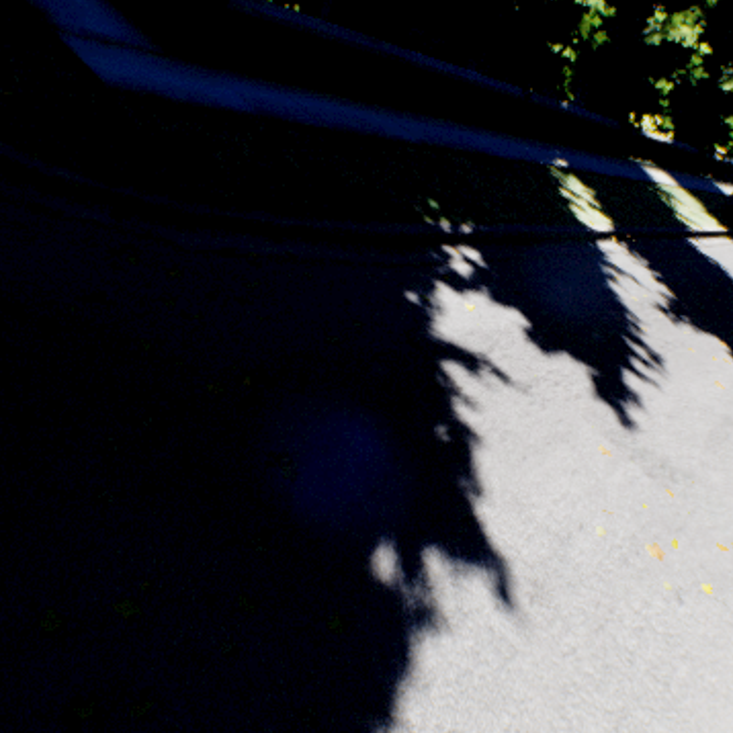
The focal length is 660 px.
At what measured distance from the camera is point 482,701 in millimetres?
2756

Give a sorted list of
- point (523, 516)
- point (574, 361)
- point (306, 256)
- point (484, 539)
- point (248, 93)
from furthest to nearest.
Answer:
point (248, 93) > point (574, 361) > point (306, 256) > point (523, 516) > point (484, 539)

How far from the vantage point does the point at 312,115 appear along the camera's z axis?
25.6 ft

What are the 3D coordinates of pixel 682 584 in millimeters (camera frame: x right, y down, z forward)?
(1988, 1372, 3839)

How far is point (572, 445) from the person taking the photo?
462 centimetres

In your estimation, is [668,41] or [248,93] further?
[668,41]

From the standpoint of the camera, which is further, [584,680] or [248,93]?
[248,93]

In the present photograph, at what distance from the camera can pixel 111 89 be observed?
6.04 metres

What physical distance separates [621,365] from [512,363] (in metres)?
1.53

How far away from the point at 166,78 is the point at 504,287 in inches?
152

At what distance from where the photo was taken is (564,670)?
302cm

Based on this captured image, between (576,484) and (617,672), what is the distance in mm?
1362

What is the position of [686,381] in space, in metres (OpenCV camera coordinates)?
(3.38, 0.17, 6.42)

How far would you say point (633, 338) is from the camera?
6.76m

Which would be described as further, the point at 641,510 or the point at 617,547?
the point at 641,510

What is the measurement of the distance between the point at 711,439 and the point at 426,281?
299 cm

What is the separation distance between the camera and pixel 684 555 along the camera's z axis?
4075 millimetres

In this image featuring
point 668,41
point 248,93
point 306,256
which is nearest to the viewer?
point 306,256

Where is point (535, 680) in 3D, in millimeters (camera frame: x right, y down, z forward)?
(785, 1440, 2921)

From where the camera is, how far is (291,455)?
11.5 feet

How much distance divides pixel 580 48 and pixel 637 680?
648 inches

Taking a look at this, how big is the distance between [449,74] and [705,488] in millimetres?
7863

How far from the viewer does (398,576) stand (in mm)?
3122
